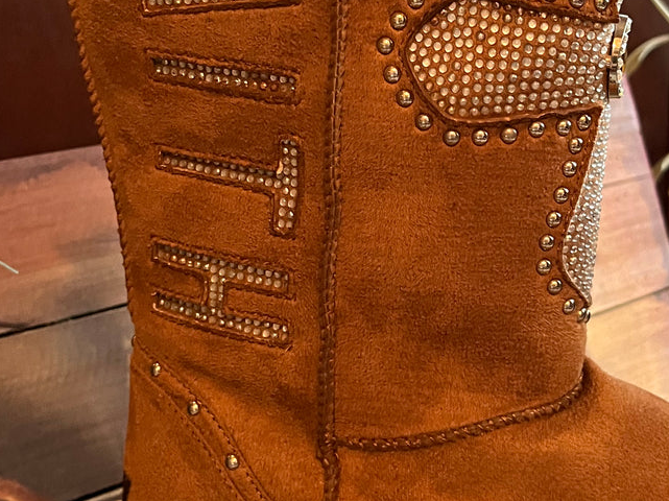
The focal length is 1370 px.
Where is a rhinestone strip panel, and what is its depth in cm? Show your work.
Location: (507, 60)
Edges: (406, 57), (599, 63)
Size in pixels = √((599 − 406)² + (63 − 57)²) = 193 px
True size ≈ 5.8 cm
Depth = focal length × true size ÷ size in pixels = 1370 × 5.8 ÷ 193 = 41.2 cm
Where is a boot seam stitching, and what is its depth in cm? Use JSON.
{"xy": [331, 141], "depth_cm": 41.7}
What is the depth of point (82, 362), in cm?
61.2
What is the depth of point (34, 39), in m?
0.60
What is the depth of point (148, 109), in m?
0.43
